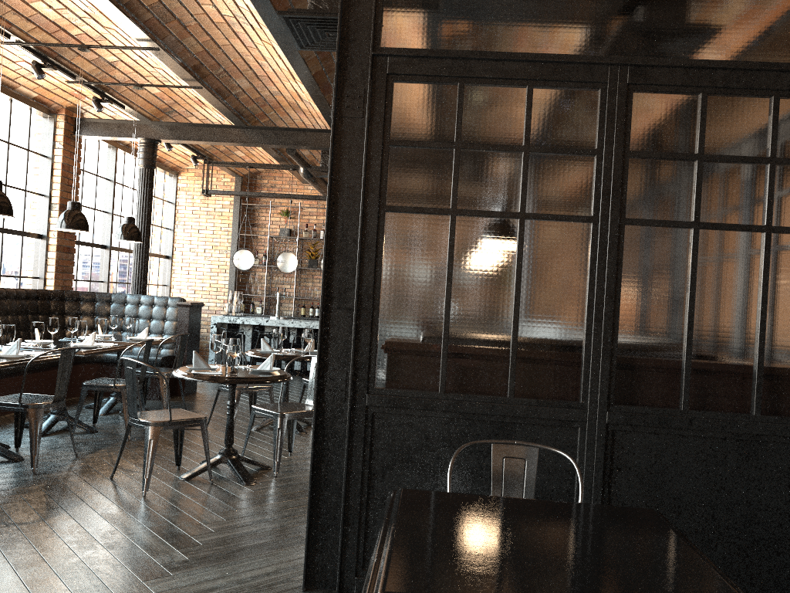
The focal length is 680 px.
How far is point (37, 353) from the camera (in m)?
5.28
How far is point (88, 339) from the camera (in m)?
6.05
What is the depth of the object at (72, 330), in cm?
623.6
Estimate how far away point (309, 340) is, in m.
6.71
